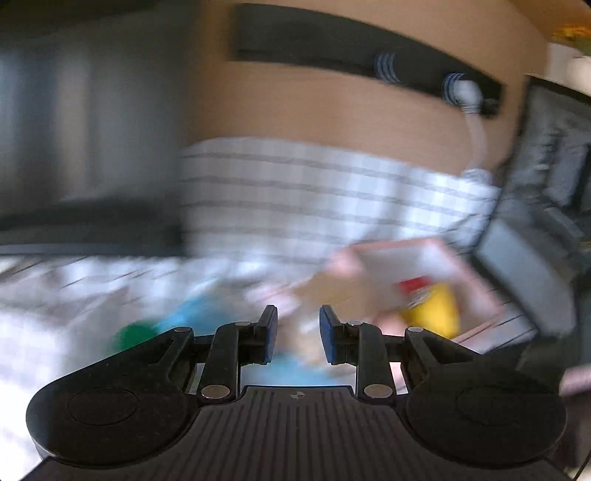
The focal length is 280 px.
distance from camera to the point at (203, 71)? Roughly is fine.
Roughly 311 millimetres
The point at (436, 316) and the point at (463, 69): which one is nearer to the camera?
The point at (436, 316)
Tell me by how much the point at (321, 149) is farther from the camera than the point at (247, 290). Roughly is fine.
Roughly 59 millimetres
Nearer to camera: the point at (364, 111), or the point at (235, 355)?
The point at (235, 355)
